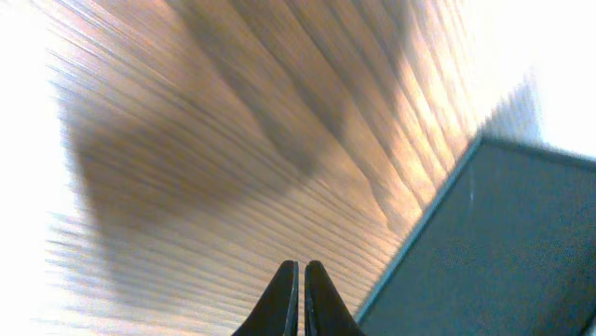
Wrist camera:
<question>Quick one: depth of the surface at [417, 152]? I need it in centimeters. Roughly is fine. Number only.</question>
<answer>16</answer>
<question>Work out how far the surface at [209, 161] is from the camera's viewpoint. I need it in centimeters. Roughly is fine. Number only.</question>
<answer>10</answer>
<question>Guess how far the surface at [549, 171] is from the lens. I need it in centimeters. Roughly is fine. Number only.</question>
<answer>15</answer>
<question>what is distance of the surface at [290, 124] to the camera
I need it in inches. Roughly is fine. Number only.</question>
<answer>4</answer>
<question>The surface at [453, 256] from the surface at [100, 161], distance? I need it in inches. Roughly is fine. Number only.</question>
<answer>6</answer>
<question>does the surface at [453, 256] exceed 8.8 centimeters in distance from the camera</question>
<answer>Yes.</answer>
